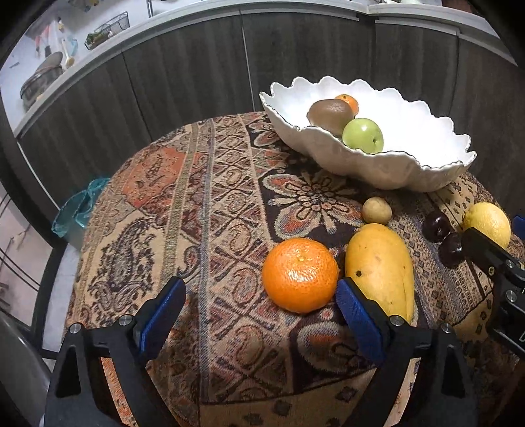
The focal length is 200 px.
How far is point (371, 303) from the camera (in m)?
0.079
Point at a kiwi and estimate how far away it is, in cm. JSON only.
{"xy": [330, 114], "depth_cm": 21.0}
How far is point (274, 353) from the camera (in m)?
0.101
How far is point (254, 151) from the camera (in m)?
0.243
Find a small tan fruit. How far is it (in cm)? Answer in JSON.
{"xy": [376, 209], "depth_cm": 14.2}
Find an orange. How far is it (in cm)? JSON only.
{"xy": [299, 269], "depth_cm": 10.3}
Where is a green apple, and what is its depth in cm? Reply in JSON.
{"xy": [361, 134], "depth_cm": 17.3}
